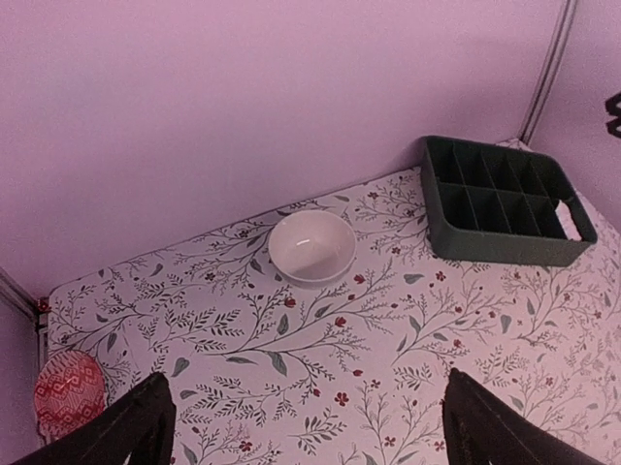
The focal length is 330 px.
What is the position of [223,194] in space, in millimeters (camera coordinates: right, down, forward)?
(-130, -52, 497)

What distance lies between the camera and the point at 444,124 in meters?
0.606

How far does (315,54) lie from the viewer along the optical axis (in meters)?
0.398

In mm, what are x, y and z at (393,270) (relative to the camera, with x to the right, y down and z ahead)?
(128, 65, 482)

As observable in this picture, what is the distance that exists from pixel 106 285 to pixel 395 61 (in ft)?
1.898

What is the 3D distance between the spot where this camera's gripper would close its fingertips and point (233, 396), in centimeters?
32.2

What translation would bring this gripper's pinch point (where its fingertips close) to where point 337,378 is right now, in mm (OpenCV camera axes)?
(36, 134, 284)

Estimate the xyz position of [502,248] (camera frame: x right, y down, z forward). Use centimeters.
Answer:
(29.4, 3.1, 44.2)

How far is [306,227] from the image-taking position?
476 mm

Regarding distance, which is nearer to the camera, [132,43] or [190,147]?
[132,43]

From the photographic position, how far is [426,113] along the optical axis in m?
0.562

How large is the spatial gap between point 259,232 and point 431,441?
39.7 centimetres

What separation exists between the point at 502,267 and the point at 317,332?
0.320 m

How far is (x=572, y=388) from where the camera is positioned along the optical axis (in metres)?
0.332

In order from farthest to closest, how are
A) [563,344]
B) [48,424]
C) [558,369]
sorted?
[563,344]
[558,369]
[48,424]

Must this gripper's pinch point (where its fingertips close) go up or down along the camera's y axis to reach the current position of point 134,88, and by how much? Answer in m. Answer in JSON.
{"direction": "up", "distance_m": 0.214}

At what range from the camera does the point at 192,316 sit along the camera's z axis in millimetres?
433

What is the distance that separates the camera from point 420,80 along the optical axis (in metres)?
0.502

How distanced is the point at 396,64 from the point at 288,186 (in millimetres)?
266

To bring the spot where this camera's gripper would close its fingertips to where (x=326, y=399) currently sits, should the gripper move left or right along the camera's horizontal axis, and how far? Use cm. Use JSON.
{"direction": "right", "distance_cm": 2.2}

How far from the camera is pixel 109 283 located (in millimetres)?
465

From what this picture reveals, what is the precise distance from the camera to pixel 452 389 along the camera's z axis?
0.087 metres

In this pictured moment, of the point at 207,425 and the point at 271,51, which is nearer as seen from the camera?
the point at 207,425

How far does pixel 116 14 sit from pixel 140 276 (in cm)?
37.8

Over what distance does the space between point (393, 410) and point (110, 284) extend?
1.496 feet

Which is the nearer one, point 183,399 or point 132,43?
point 132,43

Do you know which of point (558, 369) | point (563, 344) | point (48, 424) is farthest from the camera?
point (563, 344)
